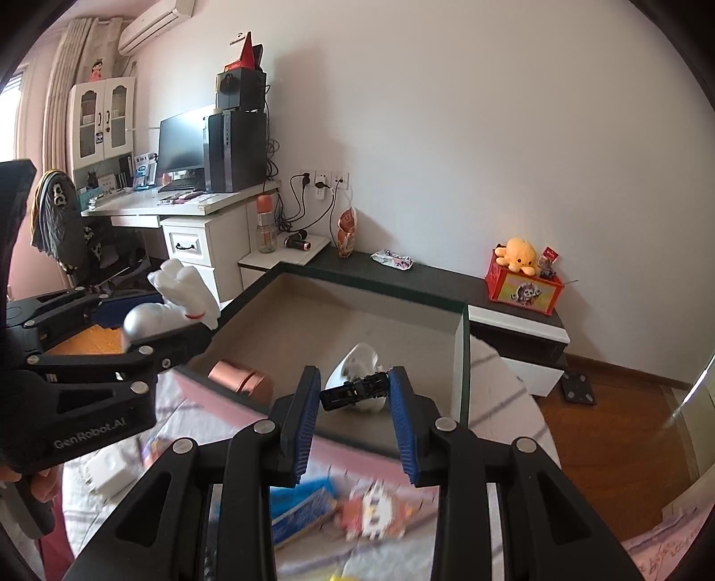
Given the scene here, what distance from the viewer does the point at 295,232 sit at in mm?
1389

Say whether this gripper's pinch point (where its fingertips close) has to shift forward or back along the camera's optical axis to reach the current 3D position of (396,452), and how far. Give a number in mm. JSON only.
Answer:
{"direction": "forward", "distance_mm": 51}

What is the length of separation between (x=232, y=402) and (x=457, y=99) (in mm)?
1298

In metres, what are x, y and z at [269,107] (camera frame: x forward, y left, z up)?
(1.095, 0.421, 1.018)

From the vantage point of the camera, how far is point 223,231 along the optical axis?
3.322ft

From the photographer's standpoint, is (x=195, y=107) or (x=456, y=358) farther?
(x=195, y=107)

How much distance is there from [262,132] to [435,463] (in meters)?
1.410

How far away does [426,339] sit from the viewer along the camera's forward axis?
36.8cm

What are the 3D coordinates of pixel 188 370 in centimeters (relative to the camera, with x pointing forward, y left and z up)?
(22.6, 15.6, -6.1)

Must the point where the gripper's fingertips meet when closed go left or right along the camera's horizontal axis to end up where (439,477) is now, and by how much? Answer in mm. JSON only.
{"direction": "right", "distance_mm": 22}

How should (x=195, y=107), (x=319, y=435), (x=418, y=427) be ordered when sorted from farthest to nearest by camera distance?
(x=195, y=107)
(x=319, y=435)
(x=418, y=427)

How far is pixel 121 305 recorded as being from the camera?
13.3 cm

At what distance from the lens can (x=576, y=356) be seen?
4.164ft

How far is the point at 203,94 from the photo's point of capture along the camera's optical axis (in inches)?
44.13

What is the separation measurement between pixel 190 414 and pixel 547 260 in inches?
55.76

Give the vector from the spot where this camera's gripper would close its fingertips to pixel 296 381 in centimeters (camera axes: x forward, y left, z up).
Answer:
(16.3, 6.2, -4.6)

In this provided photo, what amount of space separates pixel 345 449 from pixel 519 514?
16.7 cm

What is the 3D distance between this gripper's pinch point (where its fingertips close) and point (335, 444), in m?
0.092

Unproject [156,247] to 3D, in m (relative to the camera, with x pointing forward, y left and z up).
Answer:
(1.886, 1.669, 0.502)

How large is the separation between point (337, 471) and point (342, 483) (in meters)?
0.013

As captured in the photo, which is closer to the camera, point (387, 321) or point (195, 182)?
point (387, 321)

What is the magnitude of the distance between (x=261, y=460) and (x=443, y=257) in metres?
1.331

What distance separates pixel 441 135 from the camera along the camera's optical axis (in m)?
0.985

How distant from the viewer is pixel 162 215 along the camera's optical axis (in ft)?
3.164

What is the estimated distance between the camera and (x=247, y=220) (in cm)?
114.6

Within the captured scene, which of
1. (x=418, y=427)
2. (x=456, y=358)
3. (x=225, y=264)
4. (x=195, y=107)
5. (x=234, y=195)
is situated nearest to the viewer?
(x=418, y=427)
